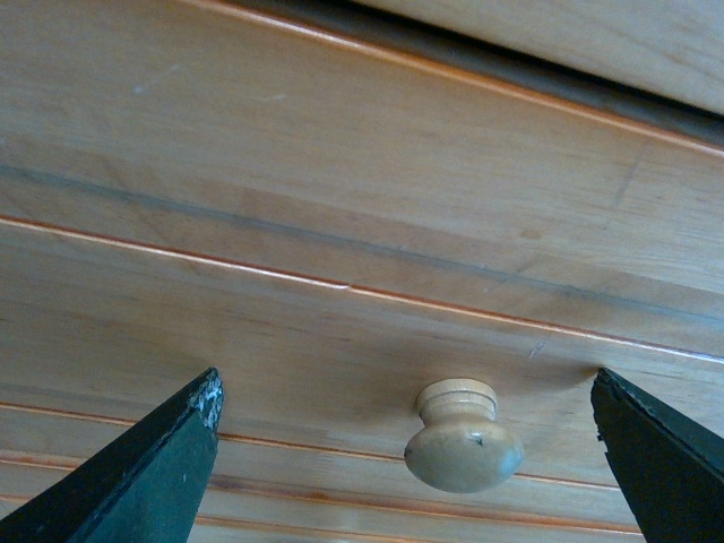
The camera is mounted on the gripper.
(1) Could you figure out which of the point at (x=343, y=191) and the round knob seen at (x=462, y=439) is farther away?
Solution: the round knob seen at (x=462, y=439)
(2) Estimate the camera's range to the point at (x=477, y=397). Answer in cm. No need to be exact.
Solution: about 10 cm
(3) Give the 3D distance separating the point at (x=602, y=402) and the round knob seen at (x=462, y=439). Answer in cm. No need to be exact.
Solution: about 3 cm
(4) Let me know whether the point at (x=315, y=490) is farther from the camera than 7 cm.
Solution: yes
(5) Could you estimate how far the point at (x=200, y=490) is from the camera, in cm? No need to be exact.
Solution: about 9 cm
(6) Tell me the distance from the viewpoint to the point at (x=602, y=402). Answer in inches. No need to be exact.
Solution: about 4 in
